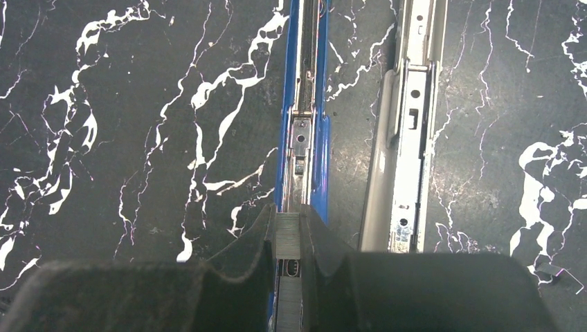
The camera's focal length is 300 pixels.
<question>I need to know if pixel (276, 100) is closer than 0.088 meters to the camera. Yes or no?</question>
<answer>No</answer>
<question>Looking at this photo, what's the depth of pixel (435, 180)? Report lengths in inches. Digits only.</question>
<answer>7.2</answer>
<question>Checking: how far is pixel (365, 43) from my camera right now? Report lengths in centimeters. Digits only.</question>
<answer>19.9</answer>
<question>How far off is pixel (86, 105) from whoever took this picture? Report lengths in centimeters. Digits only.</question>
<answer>22.2</answer>
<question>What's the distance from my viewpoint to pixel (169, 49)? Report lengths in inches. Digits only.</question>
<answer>8.6</answer>
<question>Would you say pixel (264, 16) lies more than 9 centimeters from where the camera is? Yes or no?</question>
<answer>Yes</answer>
